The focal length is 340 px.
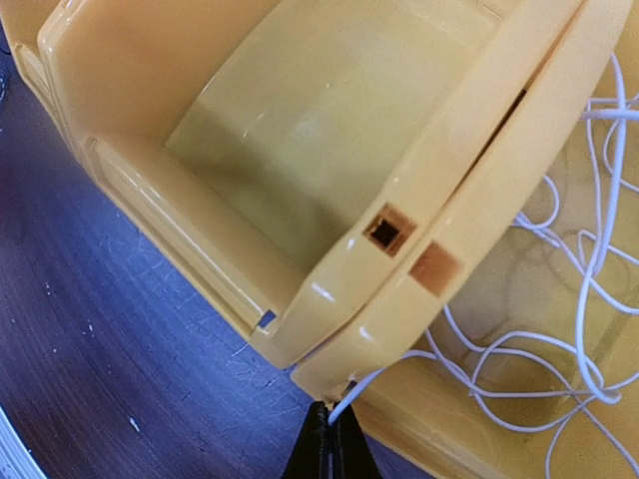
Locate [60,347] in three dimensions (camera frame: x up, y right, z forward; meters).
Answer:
(-0.071, -0.171, 0.165)

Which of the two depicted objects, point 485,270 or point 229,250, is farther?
point 485,270

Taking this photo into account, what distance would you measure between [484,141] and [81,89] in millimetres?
119

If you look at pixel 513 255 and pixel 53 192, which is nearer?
pixel 513 255

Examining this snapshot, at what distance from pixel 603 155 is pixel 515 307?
3.10 inches

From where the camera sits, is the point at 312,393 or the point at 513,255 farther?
the point at 513,255

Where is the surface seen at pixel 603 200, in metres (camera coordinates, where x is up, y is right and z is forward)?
(0.016, 0.119, 0.110)

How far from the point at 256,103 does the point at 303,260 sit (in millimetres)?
70

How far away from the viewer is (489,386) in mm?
120

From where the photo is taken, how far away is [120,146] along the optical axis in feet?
0.35

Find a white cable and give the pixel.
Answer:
(564, 344)

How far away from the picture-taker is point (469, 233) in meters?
0.05

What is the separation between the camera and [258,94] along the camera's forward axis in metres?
0.14

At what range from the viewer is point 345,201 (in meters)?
0.13

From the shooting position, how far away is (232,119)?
5.40 inches

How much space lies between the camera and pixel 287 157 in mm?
134

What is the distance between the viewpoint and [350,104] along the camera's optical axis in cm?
12.9

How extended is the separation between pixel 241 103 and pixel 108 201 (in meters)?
0.09
